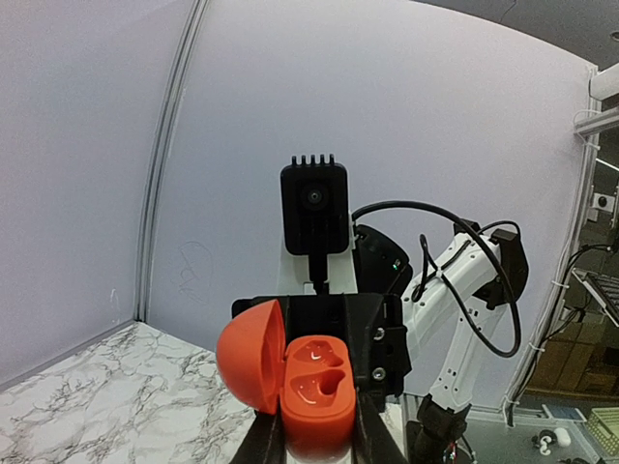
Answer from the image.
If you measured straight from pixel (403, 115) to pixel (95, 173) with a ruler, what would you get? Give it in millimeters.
672 millimeters
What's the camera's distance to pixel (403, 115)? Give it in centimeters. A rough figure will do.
65 centimeters
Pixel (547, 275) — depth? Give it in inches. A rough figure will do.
24 inches
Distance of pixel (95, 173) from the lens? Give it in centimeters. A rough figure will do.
58 centimeters
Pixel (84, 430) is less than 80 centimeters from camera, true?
yep
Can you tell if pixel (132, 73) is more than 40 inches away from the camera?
nope
